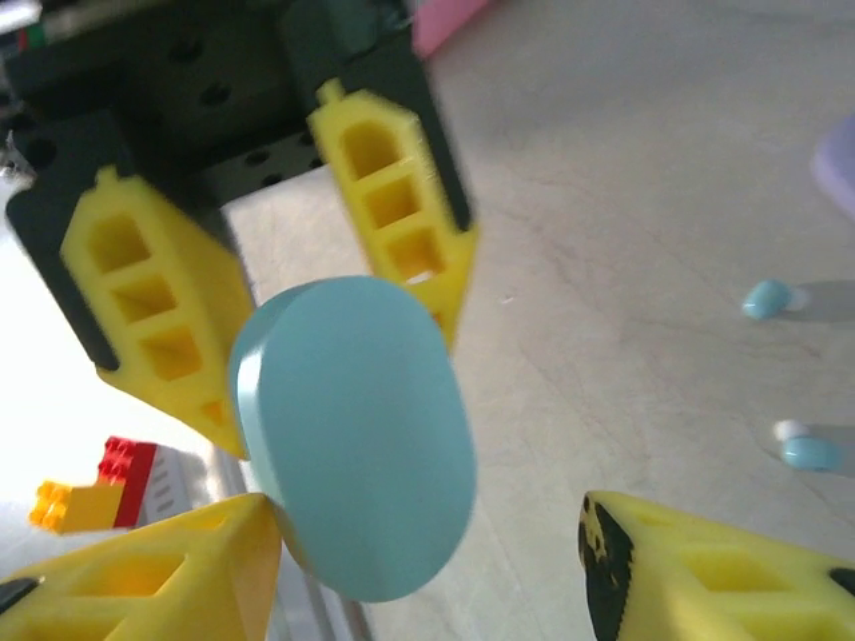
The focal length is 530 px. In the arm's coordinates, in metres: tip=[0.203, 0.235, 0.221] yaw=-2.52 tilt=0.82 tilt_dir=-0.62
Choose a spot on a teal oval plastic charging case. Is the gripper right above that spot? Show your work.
Teal oval plastic charging case: pixel (349, 403)
Where the gripper would land: (430, 520)
Offset right in the picture ≈ -0.007 m
Offset up in the picture ≈ 0.019 m
Picture right, in the arm's axes = (cos(yaw), sin(yaw)) = (cos(-2.52), sin(-2.52)) = (-0.813, -0.582)
Picture up, in the arm's axes = (-sin(yaw), cos(yaw)) = (0.582, -0.813)
Move = offset right * picture right + offset up * picture up = -0.007 * (-0.813, -0.582) + 0.019 * (0.582, -0.813) = (0.017, -0.011) m
Target = tip + move = (0.203, 0.235) + (0.017, -0.011) = (0.220, 0.224) m
Length of the move = sqrt(0.017^2 + (-0.011)^2) = 0.02025 m
Lined up (within 0.02 m)? 0.02025 >= 0.02, so no
